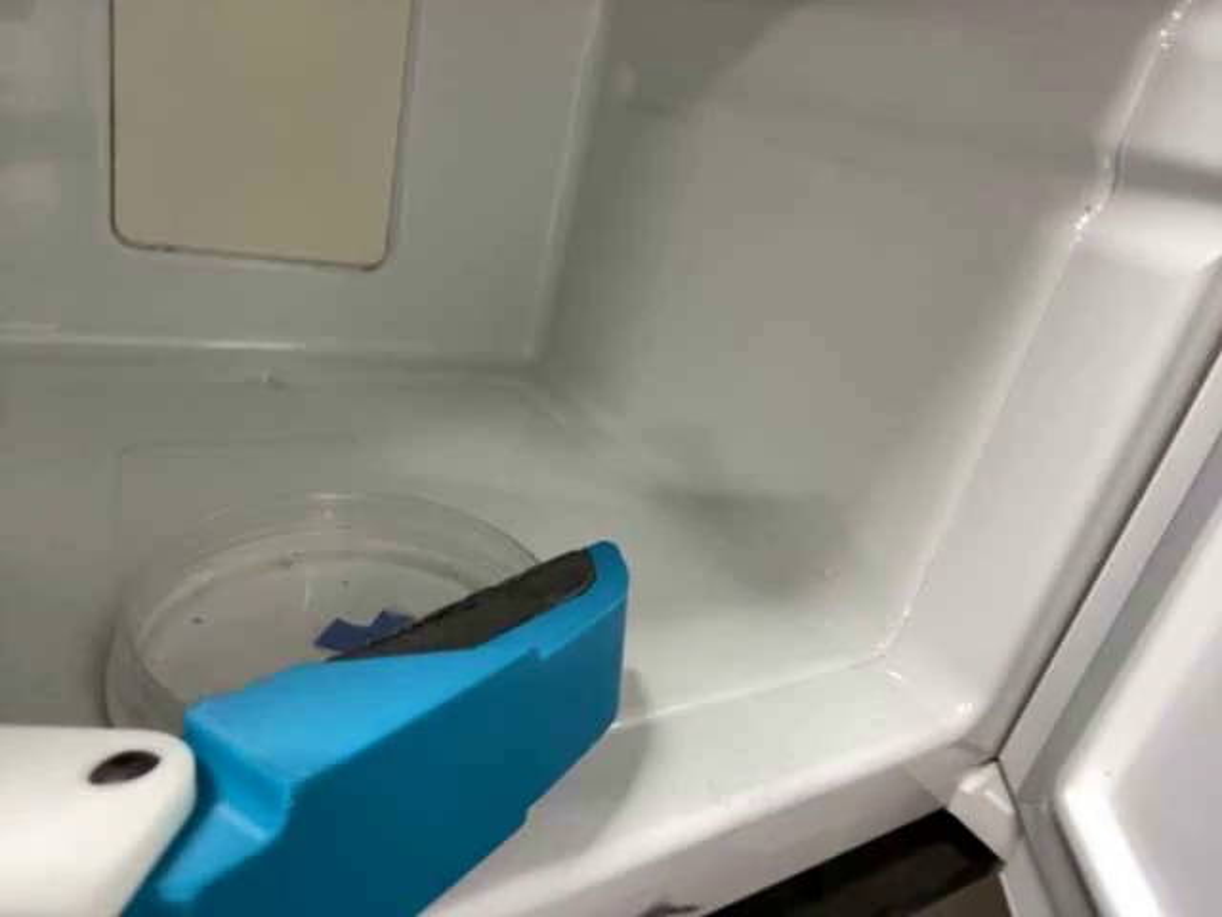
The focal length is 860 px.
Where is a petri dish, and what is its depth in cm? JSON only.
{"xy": [231, 606], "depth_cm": 19.5}
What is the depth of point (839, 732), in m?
0.216
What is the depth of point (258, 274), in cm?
33.6
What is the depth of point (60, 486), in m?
0.234
